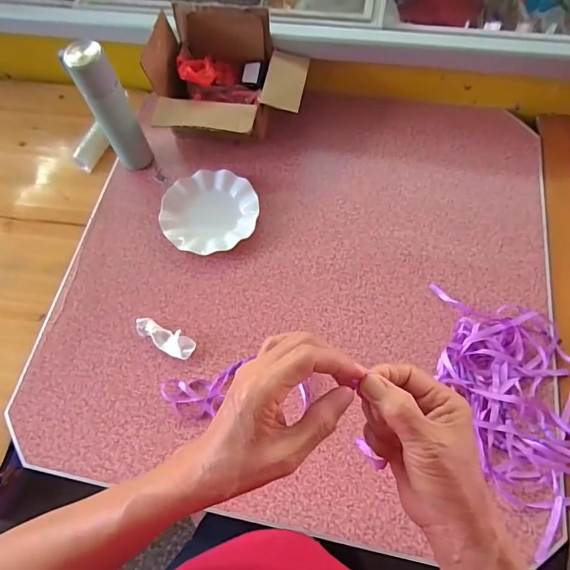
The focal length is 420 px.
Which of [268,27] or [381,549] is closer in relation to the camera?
[381,549]

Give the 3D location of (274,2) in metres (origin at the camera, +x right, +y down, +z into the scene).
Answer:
(-0.028, -0.713, 1.074)

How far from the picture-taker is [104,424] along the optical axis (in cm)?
64.6

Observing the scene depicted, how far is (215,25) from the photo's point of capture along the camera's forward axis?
780 mm

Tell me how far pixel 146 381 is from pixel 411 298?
46.3cm

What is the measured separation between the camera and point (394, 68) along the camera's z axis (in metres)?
0.865

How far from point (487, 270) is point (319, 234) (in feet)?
0.970

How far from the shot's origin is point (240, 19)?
0.768m

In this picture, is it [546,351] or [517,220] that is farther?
[517,220]

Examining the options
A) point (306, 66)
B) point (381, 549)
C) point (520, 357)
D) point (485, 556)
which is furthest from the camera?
point (306, 66)

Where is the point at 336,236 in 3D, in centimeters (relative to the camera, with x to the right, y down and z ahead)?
(9.4, -8.8, 77.0)

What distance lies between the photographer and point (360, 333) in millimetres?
693

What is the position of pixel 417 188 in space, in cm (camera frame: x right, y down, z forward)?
(25.2, -18.3, 80.7)

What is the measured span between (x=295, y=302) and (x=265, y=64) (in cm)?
47.2

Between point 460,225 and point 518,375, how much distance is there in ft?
0.915

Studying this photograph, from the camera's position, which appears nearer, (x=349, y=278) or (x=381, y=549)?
(x=381, y=549)

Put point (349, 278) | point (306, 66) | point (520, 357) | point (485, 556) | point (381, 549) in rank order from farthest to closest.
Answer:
point (306, 66) → point (349, 278) → point (520, 357) → point (381, 549) → point (485, 556)

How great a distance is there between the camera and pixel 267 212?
79.2 cm

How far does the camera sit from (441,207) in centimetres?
78.8

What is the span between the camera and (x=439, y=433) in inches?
10.93

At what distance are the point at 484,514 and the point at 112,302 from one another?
25.33 inches

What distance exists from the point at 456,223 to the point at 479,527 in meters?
0.598

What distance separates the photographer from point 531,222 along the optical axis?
77.1cm
